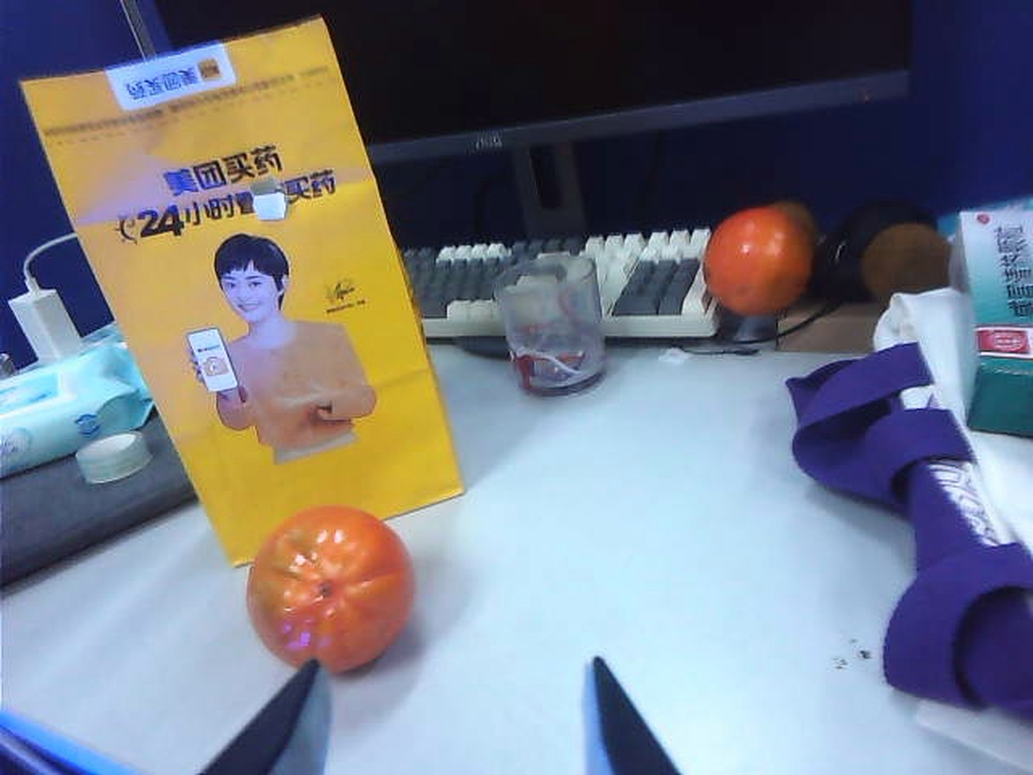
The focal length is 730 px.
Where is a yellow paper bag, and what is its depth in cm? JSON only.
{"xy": [275, 338], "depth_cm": 40.3}
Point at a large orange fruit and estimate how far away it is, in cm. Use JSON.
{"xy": [759, 259], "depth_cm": 52.3}
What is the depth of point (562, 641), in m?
0.35
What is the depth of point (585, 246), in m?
0.71
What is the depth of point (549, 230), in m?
0.74
